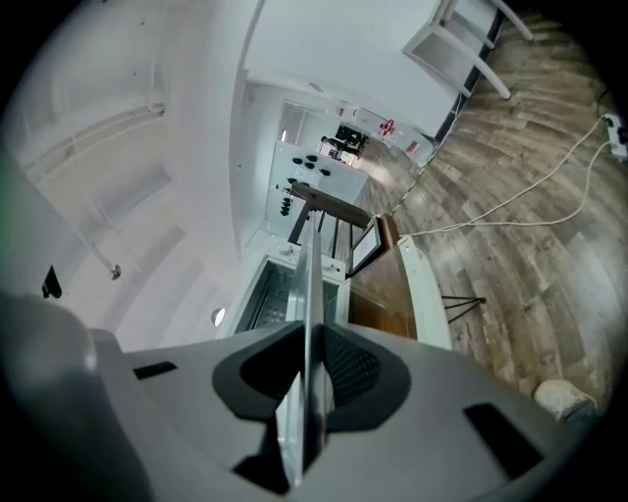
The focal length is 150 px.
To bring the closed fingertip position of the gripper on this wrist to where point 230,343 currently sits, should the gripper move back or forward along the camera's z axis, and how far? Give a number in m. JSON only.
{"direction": "back", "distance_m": 0.040}

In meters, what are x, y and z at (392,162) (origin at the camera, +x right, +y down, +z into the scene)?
(1.318, -1.440, 2.104)

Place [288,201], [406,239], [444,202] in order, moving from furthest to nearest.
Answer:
[288,201] → [444,202] → [406,239]

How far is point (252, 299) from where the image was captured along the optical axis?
0.327m

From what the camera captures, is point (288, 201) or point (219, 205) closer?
point (219, 205)

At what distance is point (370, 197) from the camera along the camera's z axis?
8.609 feet

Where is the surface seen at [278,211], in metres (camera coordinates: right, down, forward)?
(-1.064, -1.126, 4.367)

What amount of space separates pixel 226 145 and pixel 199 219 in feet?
5.582

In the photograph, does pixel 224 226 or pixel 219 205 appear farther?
pixel 224 226

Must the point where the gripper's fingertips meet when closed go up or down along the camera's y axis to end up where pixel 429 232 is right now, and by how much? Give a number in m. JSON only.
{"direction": "up", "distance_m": 0.175}

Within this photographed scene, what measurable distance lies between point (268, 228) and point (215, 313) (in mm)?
2864

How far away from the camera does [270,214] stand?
177.54 inches

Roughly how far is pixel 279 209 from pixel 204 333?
515.8 cm

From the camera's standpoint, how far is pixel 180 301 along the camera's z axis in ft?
10.129

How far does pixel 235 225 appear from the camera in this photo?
2550 mm

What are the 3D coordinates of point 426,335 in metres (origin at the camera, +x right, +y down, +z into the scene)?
(0.139, 0.108, 0.140)

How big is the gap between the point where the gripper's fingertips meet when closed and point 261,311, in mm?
482

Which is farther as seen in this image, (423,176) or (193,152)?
(193,152)

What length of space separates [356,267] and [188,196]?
3055 mm

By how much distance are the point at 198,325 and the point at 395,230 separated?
6042 millimetres

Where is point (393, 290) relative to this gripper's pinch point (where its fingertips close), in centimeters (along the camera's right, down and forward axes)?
(14.5, 2.0, 12.3)

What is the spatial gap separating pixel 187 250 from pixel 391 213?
4.461 metres

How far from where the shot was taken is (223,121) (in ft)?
3.968

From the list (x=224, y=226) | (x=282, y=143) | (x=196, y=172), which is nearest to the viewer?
(x=196, y=172)

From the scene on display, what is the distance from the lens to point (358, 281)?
34.3 centimetres

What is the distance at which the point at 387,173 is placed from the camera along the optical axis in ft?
7.223

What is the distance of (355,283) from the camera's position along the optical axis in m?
0.351
